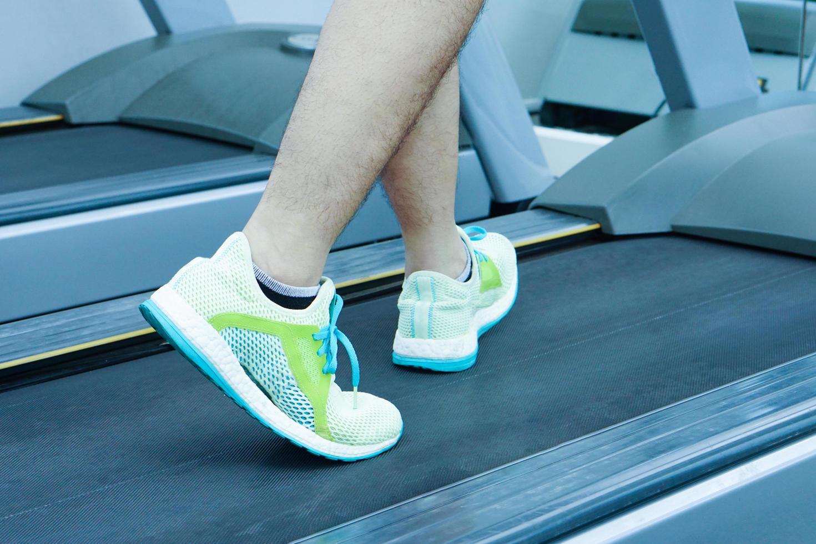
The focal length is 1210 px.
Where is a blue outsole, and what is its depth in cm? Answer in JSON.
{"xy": [217, 378], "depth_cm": 111.2}
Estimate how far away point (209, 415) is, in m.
1.312
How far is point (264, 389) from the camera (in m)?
1.148
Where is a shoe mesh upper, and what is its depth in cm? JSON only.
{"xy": [267, 349], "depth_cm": 113.3}
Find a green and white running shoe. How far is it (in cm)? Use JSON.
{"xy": [272, 354], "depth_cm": 113.6}
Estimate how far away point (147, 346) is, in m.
1.587
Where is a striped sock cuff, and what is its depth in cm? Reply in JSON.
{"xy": [283, 285], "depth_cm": 113.7}
